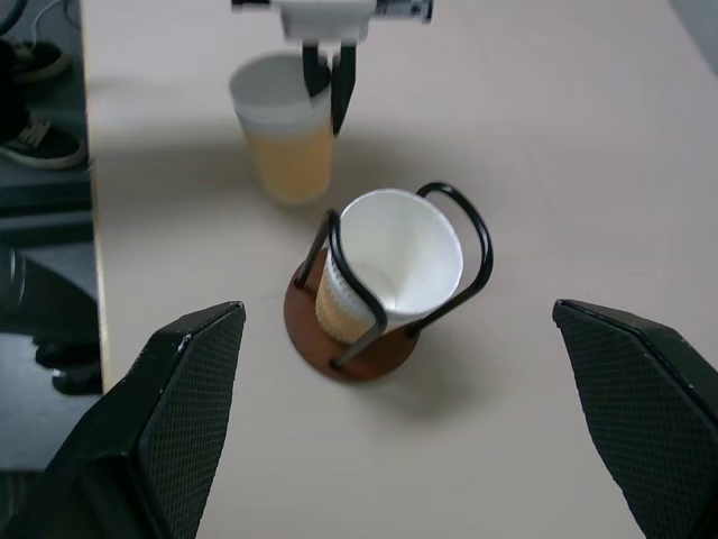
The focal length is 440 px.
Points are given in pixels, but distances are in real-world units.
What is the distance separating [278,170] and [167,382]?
0.270 meters

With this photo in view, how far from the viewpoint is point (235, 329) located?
0.316 ft

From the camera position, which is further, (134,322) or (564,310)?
(134,322)

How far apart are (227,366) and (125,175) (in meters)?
0.295

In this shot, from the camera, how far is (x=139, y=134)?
34.6cm

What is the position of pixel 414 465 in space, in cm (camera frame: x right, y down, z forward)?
(4.2, 13.5, 30.4)

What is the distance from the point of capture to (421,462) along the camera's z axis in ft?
1.002

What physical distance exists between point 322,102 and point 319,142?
0.027 m

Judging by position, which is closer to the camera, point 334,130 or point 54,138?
point 334,130

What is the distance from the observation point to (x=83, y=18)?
0.376 m

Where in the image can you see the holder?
(349, 343)

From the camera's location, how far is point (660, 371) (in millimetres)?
68

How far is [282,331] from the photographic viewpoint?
31.5 centimetres

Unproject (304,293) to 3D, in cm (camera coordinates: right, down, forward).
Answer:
(-3.6, 1.8, 32.4)

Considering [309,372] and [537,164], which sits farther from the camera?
[537,164]

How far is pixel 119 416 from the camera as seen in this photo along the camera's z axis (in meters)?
0.061

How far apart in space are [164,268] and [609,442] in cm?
29.4

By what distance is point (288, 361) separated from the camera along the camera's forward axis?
1.013 ft
